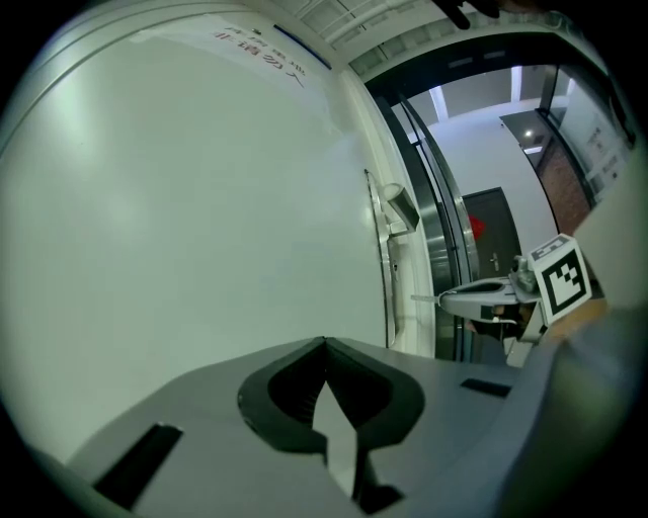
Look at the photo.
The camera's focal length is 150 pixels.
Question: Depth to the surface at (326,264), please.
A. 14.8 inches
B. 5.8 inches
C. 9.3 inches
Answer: B

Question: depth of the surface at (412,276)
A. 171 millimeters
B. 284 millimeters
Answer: B

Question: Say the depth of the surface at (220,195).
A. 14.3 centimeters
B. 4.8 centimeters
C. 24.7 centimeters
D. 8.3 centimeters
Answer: D

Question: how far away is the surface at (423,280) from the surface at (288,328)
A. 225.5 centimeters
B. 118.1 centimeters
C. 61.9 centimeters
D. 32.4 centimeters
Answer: D

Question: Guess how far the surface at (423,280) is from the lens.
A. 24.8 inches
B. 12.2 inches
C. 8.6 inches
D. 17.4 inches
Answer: B

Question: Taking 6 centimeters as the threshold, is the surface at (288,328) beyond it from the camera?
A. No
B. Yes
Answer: B

